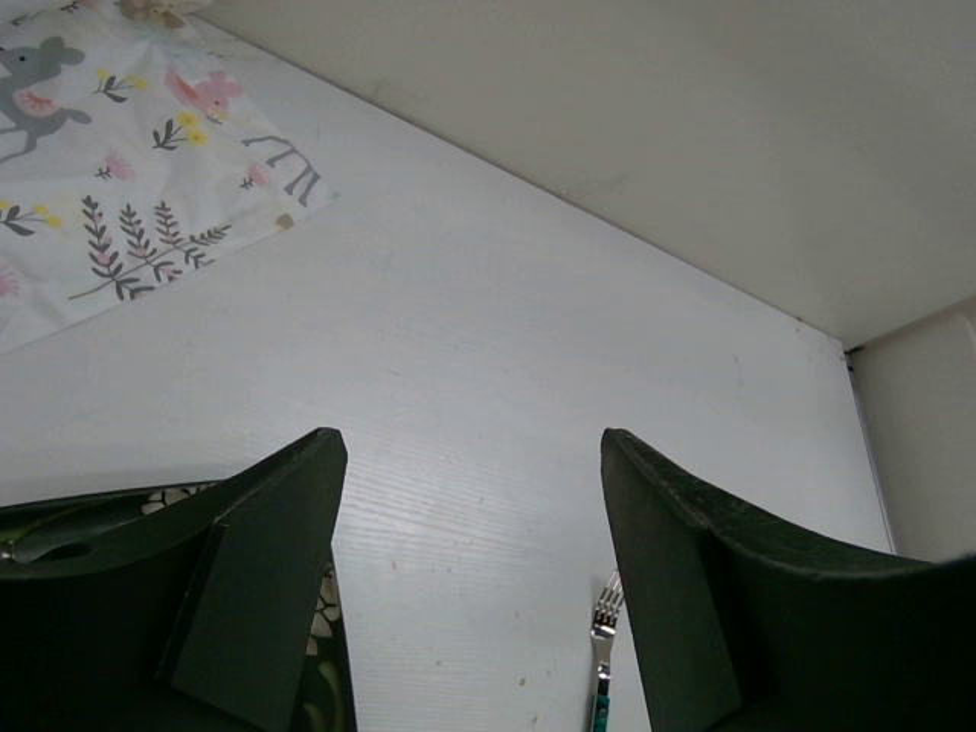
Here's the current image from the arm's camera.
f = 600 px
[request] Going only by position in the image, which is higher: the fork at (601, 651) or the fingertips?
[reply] The fingertips are higher in the image.
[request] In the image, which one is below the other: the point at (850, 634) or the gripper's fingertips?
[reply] The point at (850, 634) appears below the gripper's fingertips in the image.
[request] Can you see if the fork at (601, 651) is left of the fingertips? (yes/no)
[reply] No.
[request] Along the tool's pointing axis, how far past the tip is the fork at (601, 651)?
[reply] I'd say 4.6 cm.
